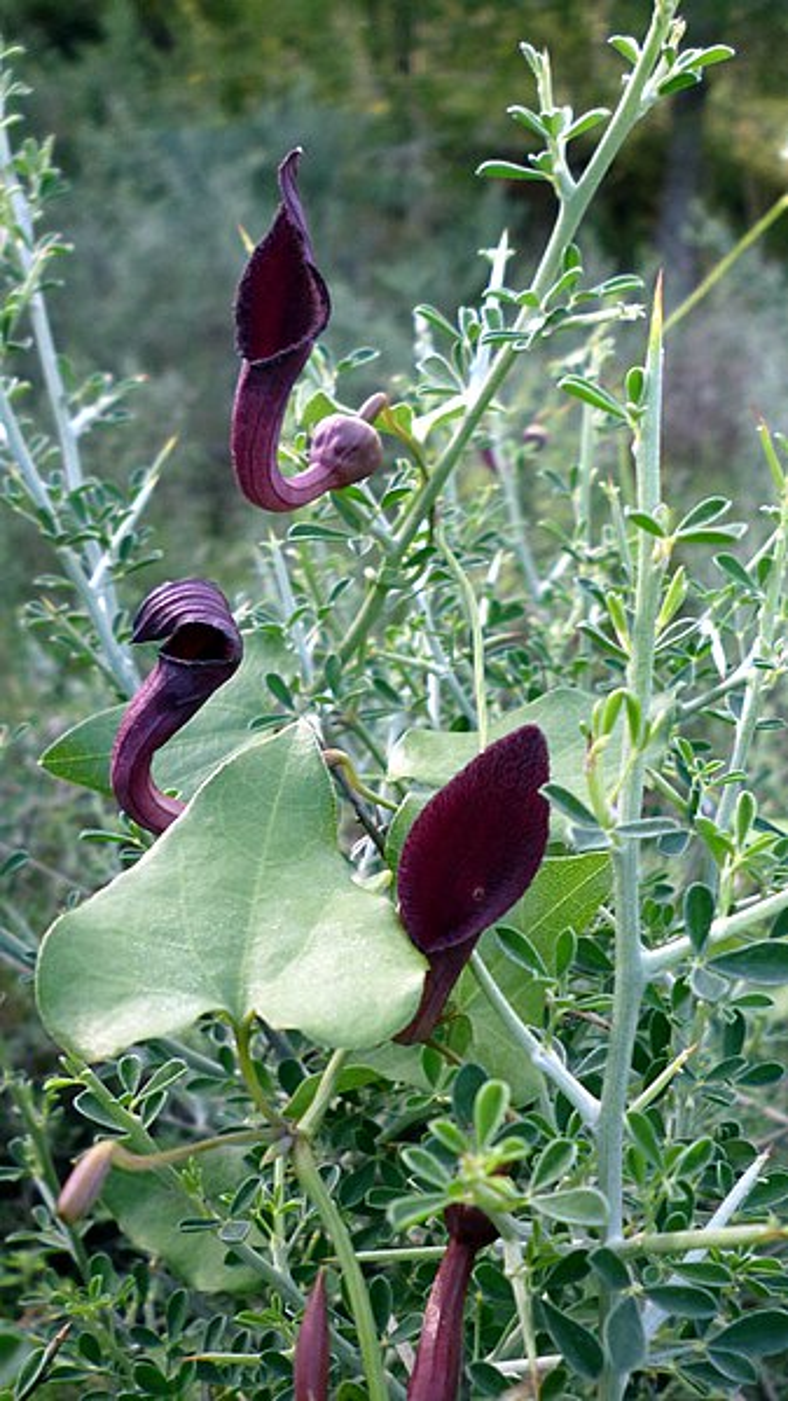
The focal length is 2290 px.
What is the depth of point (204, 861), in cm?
26.0
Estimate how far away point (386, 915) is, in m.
0.256
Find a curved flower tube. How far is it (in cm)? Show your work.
Position in the image: (279, 361)
Edge pixels: (284, 160), (298, 506)
Span in pixels = √((298 − 284)² + (506 − 160)²) = 346 px
Actual span ≈ 4.4 cm
Distance from the camera = focal length × actual span ÷ span in pixels = 2290 × 4.4 ÷ 346 = 29.1 cm
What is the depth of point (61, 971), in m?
0.249
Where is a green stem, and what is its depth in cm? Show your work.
Position in the image: (473, 632)
Edge pixels: (440, 527), (485, 747)
Span in pixels = √((485 − 440)² + (747 − 527)²) = 225 px
Actual span ≈ 2.9 cm
Distance from the camera = focal length × actual span ÷ span in pixels = 2290 × 2.9 ÷ 225 = 29.5 cm
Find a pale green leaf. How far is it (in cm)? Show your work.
Position in the image: (234, 922)
Edge pixels: (38, 992), (356, 885)
Span in pixels = √((356 − 38)² + (992 − 885)²) = 336 px
Actual span ≈ 3.7 cm
Distance from the camera = focal length × actual span ÷ span in pixels = 2290 × 3.7 ÷ 336 = 25.2 cm
